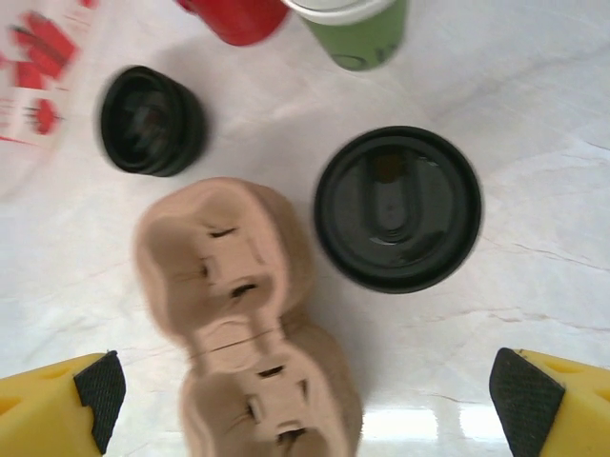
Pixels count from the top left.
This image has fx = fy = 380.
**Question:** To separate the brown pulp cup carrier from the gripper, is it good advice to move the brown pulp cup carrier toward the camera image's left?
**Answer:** yes

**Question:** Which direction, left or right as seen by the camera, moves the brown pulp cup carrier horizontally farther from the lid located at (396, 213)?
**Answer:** left

